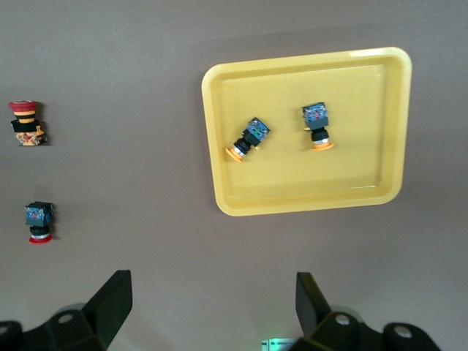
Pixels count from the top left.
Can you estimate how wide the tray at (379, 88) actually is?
Roughly 33 cm.
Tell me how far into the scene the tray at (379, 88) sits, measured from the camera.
Maybe 47 cm.
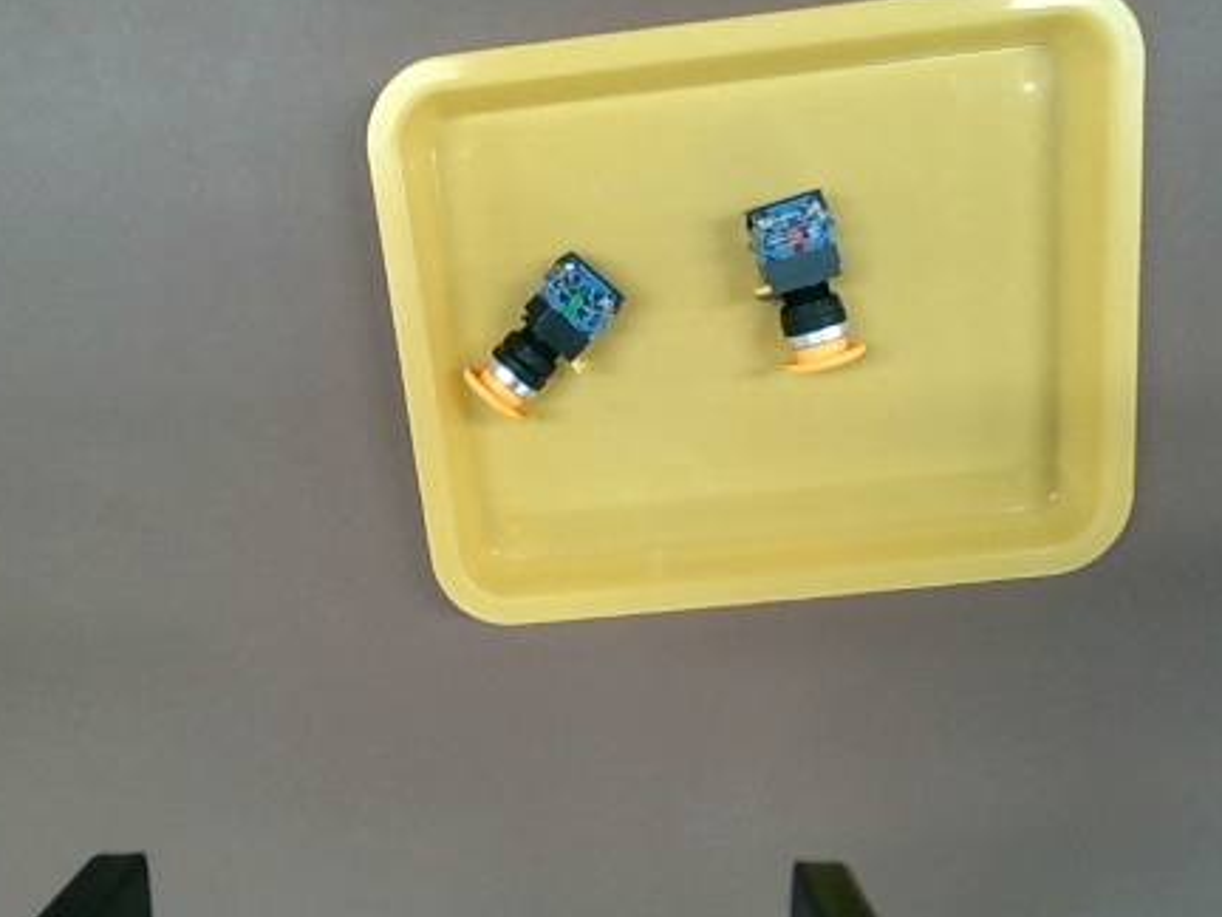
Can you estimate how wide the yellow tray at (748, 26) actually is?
Roughly 33 cm.
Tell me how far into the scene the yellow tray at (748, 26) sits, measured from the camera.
Maybe 46 cm.
